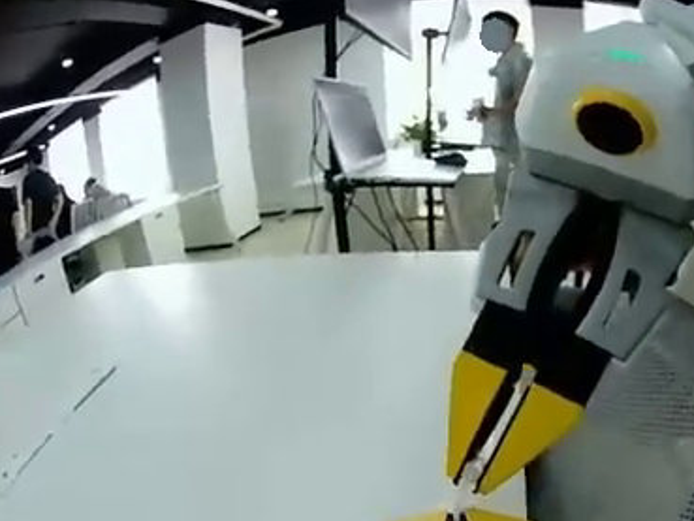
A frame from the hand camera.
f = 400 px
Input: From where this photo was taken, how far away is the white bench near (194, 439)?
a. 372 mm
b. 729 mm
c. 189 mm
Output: a. 372 mm
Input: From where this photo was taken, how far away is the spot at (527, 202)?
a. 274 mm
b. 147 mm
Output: b. 147 mm
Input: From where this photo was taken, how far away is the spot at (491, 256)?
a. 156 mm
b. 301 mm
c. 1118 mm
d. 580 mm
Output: a. 156 mm
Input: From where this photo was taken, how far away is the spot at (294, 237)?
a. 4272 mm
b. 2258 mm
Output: a. 4272 mm
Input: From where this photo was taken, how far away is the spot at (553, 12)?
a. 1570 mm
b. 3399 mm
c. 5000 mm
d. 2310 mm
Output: b. 3399 mm
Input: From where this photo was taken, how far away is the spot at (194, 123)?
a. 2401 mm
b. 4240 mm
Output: b. 4240 mm
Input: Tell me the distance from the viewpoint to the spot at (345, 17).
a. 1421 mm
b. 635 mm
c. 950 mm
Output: b. 635 mm
